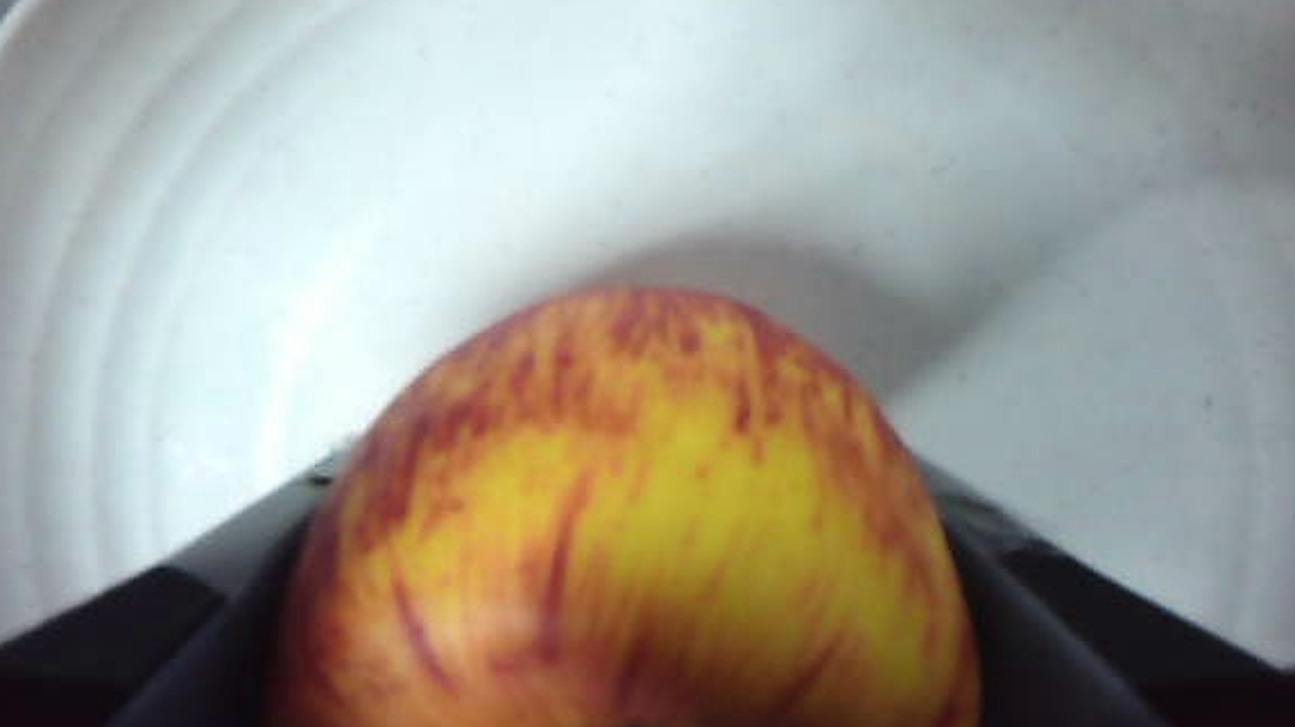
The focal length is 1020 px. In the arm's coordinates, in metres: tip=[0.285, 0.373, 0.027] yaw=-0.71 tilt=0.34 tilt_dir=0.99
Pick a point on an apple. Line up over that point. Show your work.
Apple: pixel (637, 522)
Going straight down, the gripper lands at: (621, 473)
Gap right in the image ≈ 0.003 m
Gap up in the image ≈ 0.009 m (measured parallel to the ground, though from here the point appears below the landing spot)
Image right, in the arm's axes = (cos(yaw), sin(yaw)) = (cos(-0.71), sin(-0.71)) = (0.758, -0.652)
Image up, in the arm's axes = (-sin(yaw), cos(yaw)) = (0.652, 0.758)
Move = gap right × image right + gap up × image up = 0.003 × (0.758, -0.652) + 0.009 × (0.652, 0.758) = (0.008, 0.005) m
New position = tip + move = (0.285, 0.373) + (0.008, 0.005) = (0.293, 0.378) m
Length of the move = √(0.008² + 0.005²) = 0.009 m
Already lined up (within 0.02 m)? 0.009 < 0.02, so yes
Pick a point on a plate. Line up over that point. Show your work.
Plate: pixel (863, 35)
Going straight down, the gripper lands at: (621, 473)
Gap right in the image ≈ 0.029 m
Gap up in the image ≈ 0.057 m
Image right, in the arm's axes = (cos(yaw), sin(yaw)) = (cos(-0.71), sin(-0.71)) = (0.758, -0.652)
Image up, in the arm's axes = (-sin(yaw), cos(yaw)) = (0.652, 0.758)
Move = gap right × image right + gap up × image up = 0.029 × (0.758, -0.652) + 0.057 × (0.652, 0.758) = (0.059, 0.024) m
New position = tip + move = (0.285, 0.373) + (0.059, 0.024) = (0.344, 0.397) m
Length of the move = √(0.059² + 0.024²) = 0.064 m
Already lined up (within 0.02 m)? 0.064 ≥ 0.02, so no
